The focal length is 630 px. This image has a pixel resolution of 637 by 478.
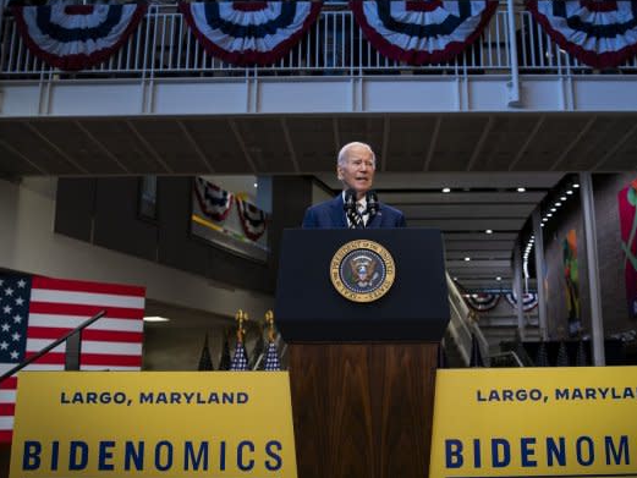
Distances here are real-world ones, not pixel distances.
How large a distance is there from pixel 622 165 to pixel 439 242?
8.77 m

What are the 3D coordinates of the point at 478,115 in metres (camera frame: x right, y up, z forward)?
(2.24, 1.73, 8.59)

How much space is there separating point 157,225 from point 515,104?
904cm

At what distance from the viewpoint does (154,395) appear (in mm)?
3024

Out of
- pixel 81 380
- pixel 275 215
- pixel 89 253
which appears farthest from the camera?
pixel 275 215

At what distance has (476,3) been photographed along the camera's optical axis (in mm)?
8810

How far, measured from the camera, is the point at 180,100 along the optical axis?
8.95 metres

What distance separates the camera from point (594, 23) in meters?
8.64

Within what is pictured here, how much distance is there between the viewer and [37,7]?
929 cm

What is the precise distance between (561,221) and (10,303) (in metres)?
22.8

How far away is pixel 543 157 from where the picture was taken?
9.79 m

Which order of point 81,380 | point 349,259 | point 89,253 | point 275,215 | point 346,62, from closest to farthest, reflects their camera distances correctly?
1. point 349,259
2. point 81,380
3. point 346,62
4. point 89,253
5. point 275,215

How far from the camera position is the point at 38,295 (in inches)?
439

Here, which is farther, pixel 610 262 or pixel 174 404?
pixel 610 262

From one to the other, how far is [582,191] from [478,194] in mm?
5815

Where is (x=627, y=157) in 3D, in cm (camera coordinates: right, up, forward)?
(500, 133, 971)

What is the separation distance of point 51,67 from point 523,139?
22.6 feet

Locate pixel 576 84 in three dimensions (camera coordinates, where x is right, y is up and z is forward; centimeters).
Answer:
(361, 216, 849)

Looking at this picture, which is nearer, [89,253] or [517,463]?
[517,463]

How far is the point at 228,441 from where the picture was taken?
116 inches

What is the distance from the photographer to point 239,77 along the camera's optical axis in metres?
8.97

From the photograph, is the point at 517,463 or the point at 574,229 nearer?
the point at 517,463

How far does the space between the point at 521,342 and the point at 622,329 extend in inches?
169
